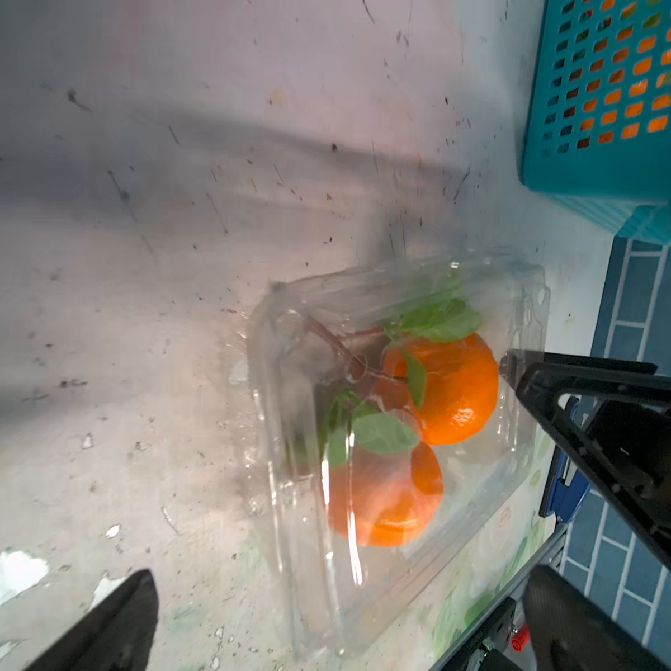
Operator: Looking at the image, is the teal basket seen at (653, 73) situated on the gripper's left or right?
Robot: The answer is right.
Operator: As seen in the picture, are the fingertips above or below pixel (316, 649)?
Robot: In the picture, the fingertips are above pixel (316, 649).
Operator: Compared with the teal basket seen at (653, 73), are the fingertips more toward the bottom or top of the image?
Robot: The fingertips are closer to the bottom edge than the teal basket seen at (653, 73).
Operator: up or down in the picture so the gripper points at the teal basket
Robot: Up from the camera's view.
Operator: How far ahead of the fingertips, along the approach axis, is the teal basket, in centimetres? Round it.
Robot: 20 cm.
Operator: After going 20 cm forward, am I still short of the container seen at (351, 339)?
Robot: no
